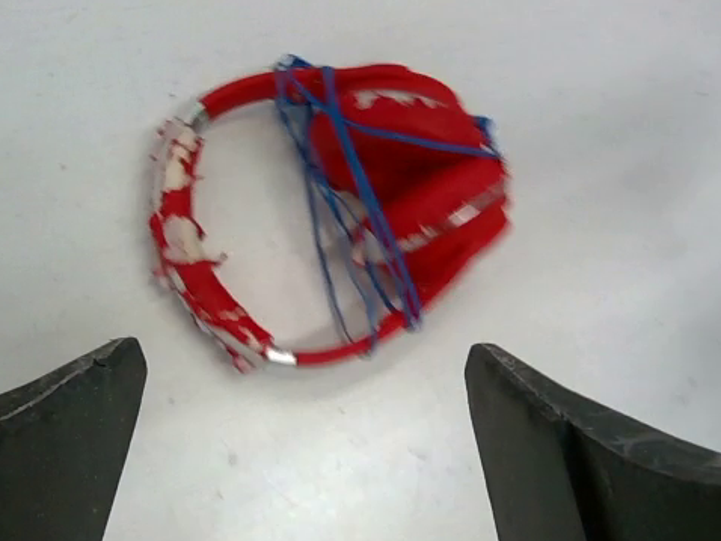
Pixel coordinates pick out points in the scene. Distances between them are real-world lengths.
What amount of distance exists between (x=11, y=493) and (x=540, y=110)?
432 millimetres

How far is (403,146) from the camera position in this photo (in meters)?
0.31

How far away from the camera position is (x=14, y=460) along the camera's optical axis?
88 millimetres

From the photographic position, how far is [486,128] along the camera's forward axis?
0.33m

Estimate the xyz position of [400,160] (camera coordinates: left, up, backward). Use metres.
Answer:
(-0.021, 0.059, -0.320)

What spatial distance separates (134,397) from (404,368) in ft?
0.76

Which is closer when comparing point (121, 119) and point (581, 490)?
point (581, 490)

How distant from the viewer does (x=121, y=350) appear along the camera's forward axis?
0.446 feet

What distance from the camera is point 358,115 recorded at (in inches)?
12.40

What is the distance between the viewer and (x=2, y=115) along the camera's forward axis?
0.31 m

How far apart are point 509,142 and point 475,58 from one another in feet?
0.22

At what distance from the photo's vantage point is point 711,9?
54.2 cm

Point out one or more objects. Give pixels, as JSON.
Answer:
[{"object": "thin blue cord", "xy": [374, 208]}]

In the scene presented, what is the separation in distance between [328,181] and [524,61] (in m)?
0.20

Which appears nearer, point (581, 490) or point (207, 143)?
point (581, 490)

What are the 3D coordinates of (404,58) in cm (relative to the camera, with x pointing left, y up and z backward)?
(-3.0, 14.6, -41.2)

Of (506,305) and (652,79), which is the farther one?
(652,79)

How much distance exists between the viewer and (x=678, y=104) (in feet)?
1.64
